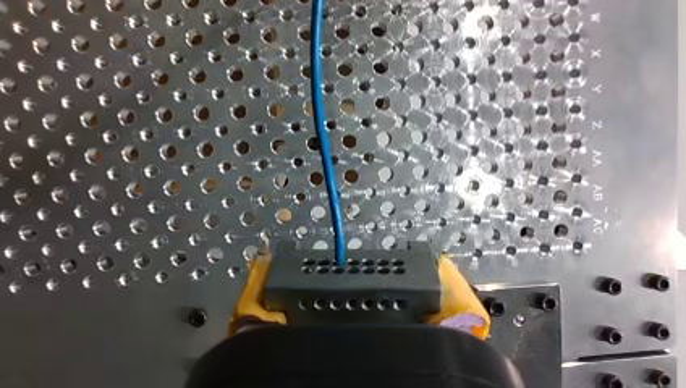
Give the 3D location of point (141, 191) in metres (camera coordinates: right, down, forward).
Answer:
(-0.113, -0.009, 0.272)

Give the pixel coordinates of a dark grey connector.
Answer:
[356,272]

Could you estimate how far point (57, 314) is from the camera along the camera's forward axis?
273mm

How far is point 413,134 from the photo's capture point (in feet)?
0.913

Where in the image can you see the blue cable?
(322,128)

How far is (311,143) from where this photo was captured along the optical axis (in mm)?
277

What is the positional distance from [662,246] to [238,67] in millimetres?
267

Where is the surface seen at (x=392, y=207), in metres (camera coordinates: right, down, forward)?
(0.027, 0.000, 0.282)

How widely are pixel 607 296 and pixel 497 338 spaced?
72 mm

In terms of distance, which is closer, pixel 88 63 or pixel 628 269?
pixel 88 63

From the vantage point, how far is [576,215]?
0.937 feet

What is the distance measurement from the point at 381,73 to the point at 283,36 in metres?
0.057

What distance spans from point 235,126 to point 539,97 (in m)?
0.172

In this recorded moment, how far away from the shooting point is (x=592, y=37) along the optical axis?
0.276 m

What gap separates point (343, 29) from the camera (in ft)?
0.890

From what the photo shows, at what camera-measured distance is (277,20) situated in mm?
265

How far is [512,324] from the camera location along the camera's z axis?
0.284 m

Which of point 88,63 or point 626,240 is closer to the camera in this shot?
point 88,63
